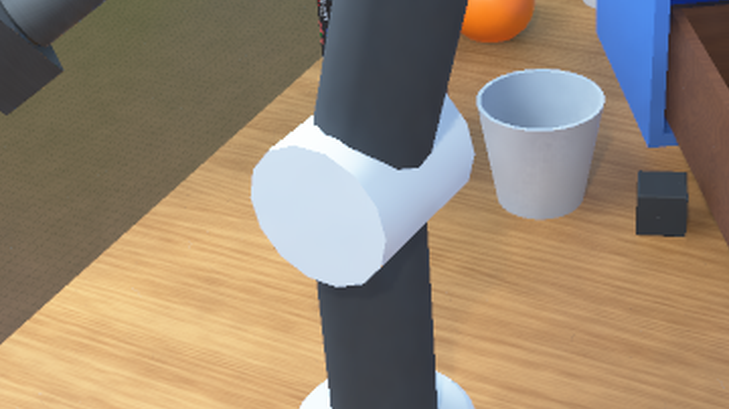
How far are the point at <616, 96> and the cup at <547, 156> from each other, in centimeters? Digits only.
21.0
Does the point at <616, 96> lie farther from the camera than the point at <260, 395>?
yes
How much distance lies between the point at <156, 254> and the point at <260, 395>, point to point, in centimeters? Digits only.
18.3
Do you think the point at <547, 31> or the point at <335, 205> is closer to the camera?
point at <335, 205>
